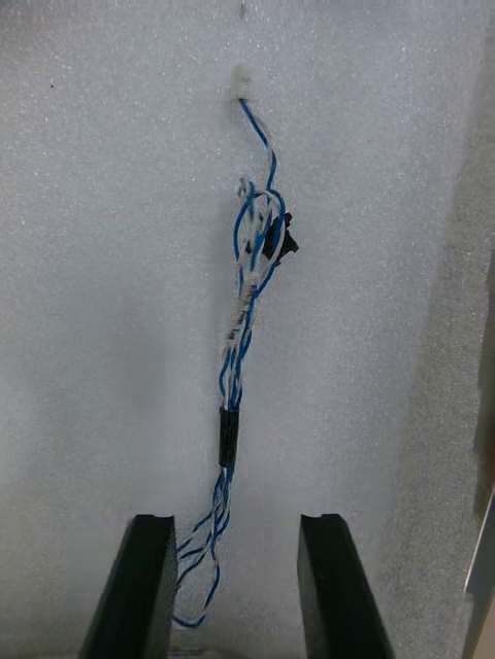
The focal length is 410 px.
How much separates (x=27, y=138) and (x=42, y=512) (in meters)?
0.117

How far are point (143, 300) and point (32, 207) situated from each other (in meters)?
0.039

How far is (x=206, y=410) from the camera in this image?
132 mm

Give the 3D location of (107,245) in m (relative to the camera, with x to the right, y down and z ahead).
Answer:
(-0.037, -0.024, 0.115)

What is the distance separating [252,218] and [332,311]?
3.8 cm

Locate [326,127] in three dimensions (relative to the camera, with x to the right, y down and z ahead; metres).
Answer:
(0.024, -0.056, 0.112)

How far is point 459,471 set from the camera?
0.496 ft

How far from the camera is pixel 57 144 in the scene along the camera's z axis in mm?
106

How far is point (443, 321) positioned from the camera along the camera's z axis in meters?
0.133

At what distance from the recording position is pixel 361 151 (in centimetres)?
11.5

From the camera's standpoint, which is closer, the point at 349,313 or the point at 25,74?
the point at 25,74

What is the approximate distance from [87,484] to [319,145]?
12.8 centimetres

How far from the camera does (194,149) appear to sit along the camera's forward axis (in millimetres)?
110

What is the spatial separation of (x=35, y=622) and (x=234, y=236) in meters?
0.156

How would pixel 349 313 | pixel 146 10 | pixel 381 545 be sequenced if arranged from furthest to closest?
pixel 381 545, pixel 349 313, pixel 146 10

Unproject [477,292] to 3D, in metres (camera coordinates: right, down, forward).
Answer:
(0.078, -0.012, 0.132)

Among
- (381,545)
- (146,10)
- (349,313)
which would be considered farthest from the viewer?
(381,545)

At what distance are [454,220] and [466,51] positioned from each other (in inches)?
1.77

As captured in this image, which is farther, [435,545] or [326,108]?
[435,545]

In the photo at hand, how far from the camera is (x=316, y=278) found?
124mm

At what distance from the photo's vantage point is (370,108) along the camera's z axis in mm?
112

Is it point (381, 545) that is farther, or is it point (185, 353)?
point (381, 545)

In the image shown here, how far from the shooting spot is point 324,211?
11.8 cm
